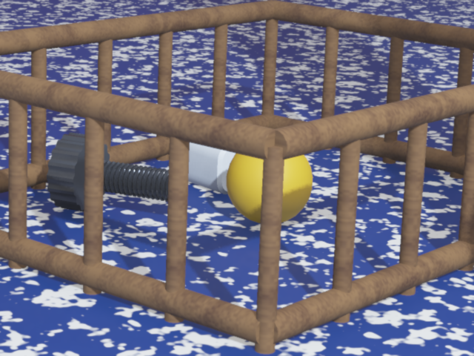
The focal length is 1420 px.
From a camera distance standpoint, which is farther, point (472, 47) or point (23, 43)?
point (472, 47)

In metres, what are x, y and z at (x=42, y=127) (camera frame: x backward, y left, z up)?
(-0.744, 0.102, 0.026)

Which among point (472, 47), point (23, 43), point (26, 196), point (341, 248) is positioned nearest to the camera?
point (341, 248)

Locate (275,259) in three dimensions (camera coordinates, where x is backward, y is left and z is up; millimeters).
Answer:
(-527, -14, -30)

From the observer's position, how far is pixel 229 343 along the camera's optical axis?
1.789ft

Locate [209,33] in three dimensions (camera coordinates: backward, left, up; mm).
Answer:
(-1301, 25, 132)

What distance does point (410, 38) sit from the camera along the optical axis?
0.813 m

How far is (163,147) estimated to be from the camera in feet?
2.681

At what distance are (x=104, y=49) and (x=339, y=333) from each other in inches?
10.69

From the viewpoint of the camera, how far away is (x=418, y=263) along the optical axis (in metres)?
0.609

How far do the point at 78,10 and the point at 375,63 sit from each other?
37.0 cm

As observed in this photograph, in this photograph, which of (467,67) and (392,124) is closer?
(392,124)

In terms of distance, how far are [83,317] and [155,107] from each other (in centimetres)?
8.9

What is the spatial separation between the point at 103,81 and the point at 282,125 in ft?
0.492

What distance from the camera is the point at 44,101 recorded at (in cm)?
58.8

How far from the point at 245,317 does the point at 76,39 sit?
26.0cm

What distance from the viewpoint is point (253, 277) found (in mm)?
623

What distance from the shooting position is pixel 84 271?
0.590m

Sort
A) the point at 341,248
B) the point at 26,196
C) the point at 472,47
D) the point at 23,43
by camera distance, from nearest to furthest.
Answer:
the point at 341,248, the point at 26,196, the point at 23,43, the point at 472,47

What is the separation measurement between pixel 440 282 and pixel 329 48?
26.0 cm

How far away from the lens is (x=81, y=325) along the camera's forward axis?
1.829 feet

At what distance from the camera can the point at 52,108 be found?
58.8cm
